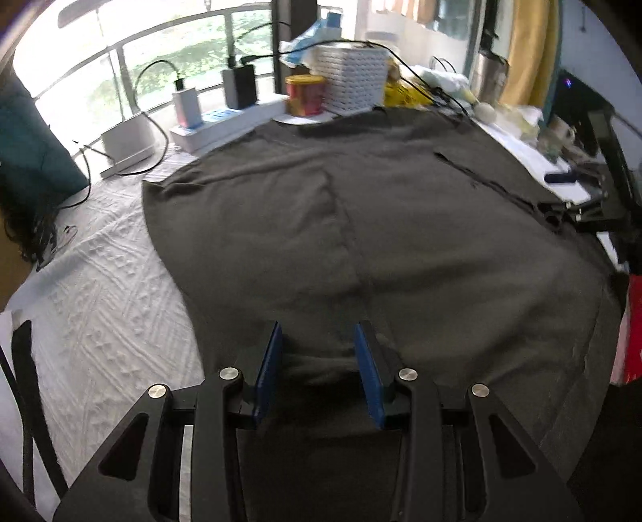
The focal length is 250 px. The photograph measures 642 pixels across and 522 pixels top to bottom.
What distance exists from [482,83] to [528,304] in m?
0.521

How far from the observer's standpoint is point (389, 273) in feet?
0.513

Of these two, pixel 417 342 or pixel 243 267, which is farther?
pixel 243 267

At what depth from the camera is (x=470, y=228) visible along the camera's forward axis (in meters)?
0.184

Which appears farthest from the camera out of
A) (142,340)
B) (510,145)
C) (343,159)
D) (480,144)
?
(510,145)

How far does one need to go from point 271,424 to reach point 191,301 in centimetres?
8.7

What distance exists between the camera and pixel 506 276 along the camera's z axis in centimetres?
15.3

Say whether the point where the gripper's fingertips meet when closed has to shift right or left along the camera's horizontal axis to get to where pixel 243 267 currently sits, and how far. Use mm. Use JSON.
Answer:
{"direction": "left", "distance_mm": 46}

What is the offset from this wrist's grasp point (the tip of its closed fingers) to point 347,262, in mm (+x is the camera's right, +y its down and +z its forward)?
(20, -35, 30)

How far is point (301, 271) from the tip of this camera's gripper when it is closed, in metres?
0.039

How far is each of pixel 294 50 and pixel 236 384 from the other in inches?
16.49

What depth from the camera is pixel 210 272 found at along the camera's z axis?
148 mm

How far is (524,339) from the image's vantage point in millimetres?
122

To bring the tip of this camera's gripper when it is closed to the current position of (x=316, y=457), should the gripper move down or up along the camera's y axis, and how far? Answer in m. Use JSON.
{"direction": "down", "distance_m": 0.058}

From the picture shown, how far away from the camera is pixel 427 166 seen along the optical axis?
9.39 inches

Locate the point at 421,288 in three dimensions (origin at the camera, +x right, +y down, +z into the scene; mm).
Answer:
(68, 16, 150)

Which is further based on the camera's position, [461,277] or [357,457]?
[461,277]

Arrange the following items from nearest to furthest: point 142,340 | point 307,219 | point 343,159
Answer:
point 142,340
point 307,219
point 343,159

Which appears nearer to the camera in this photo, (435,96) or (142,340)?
(142,340)

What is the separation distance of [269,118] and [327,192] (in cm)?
21.5

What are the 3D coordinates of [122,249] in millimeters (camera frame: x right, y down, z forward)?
(-173, -12, 170)

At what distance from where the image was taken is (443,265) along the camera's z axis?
16.1 centimetres

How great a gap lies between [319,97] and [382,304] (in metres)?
0.324

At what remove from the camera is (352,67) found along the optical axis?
26.5 cm

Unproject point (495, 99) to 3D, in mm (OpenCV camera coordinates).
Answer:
(390, -357, 345)

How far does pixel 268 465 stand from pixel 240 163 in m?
0.256

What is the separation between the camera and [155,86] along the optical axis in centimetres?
110.1
